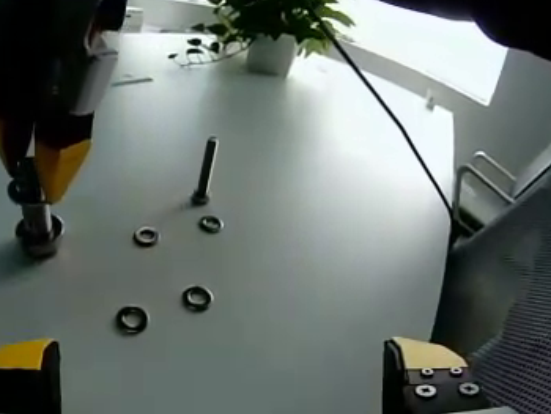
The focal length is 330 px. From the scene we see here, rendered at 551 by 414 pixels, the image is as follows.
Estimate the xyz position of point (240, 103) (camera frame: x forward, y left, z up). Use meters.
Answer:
(0.597, 0.061, 0.192)

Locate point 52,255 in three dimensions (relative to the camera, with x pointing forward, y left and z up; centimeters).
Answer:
(19.0, 15.0, -3.5)

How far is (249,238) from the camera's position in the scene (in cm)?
27.6

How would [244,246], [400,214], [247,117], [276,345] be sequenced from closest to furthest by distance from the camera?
[276,345] < [244,246] < [400,214] < [247,117]

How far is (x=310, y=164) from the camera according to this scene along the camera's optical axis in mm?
445

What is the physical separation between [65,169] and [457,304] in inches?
13.47

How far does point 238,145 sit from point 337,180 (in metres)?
0.136

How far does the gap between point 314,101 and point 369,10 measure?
210.6 cm

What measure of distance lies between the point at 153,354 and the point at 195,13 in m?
3.553

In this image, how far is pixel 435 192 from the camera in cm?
52.2

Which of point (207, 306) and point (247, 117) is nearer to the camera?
point (207, 306)

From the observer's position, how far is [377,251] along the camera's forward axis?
0.320 m

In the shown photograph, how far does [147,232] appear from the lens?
241 millimetres

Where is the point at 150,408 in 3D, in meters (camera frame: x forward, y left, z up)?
(0.137, 0.058, -0.102)

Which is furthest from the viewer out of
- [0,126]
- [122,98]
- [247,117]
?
[247,117]

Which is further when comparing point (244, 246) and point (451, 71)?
point (451, 71)

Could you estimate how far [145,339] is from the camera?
0.556 ft

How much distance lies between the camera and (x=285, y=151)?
1.499 ft

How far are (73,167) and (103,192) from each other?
0.116 metres

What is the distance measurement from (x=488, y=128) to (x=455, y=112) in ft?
1.106

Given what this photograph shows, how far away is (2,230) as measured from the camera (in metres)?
0.187

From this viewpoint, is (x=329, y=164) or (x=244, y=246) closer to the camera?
(x=244, y=246)

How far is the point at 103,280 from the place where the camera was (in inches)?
7.52
